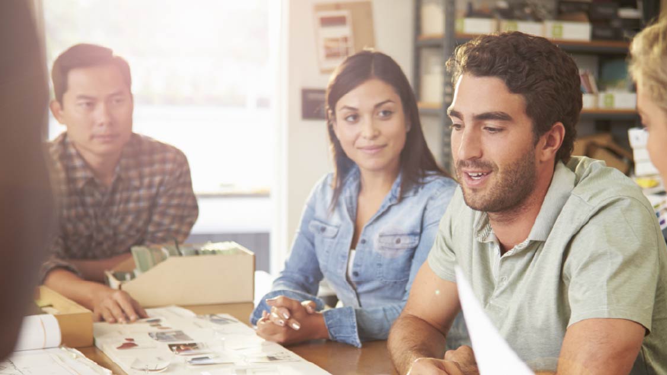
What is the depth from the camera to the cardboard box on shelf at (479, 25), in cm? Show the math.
Opposite edges: (455, 26), (498, 26)
True size across the line of sight ~ 19.9 cm
Apparent size = 498 - 455 = 43 px
Focal length ~ 810 px
Distance = focal length * true size / apparent size = 810 * 19.9 / 43 = 374.9 cm
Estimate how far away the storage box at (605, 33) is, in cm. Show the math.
Opposite edges: (591, 34), (623, 34)
True size across the line of sight ~ 16.1 cm
Apparent size = 623 - 591 = 32 px
Distance = focal length * true size / apparent size = 810 * 16.1 / 32 = 407.5 cm
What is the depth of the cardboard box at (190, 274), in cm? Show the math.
Opposite edges: (108, 279), (255, 271)
True size across the line of sight ~ 34.1 cm
Apparent size = sqrt((255 - 108)**2 + (279 - 271)**2) = 147 px
Distance = focal length * true size / apparent size = 810 * 34.1 / 147 = 187.9 cm
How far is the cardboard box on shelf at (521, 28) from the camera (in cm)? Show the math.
Opposite edges: (499, 24), (544, 29)
True size across the line of sight ~ 21.9 cm
Apparent size = sqrt((544 - 499)**2 + (29 - 24)**2) = 45 px
Distance = focal length * true size / apparent size = 810 * 21.9 / 45 = 394.2 cm
